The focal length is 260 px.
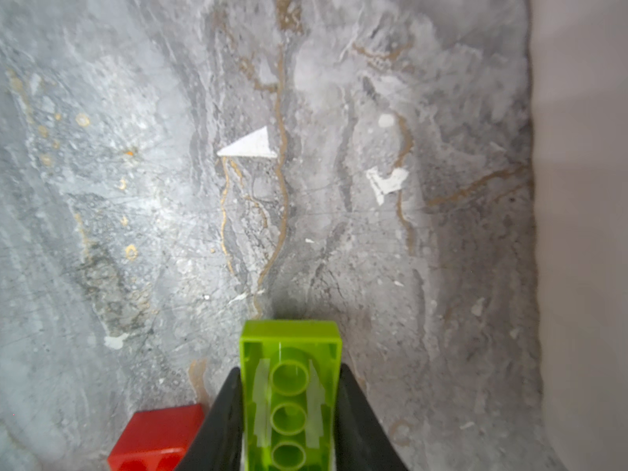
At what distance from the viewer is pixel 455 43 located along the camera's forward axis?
0.282 ft

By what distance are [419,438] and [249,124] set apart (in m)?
0.142

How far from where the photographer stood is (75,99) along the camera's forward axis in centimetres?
7.9

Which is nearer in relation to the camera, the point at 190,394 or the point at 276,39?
the point at 276,39

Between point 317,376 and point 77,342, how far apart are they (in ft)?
0.329

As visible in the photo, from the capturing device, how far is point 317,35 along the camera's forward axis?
8.2 centimetres

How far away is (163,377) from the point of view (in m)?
0.107

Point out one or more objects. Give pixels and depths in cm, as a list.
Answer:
- lime-green brick (289, 391): 7.7 cm

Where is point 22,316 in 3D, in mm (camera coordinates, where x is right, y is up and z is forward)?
(-119, -31, 96)

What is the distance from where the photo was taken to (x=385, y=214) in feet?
0.320

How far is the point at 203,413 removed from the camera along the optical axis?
11.2 cm

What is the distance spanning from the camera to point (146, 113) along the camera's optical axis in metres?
0.082

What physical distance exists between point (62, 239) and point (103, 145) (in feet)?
0.126

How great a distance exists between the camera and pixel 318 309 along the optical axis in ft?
0.343

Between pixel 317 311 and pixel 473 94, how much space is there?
0.087 meters

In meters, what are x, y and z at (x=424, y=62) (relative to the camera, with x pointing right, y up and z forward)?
(0.034, 0.051, 0.086)

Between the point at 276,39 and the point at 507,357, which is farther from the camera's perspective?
the point at 507,357

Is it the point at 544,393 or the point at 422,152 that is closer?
the point at 422,152
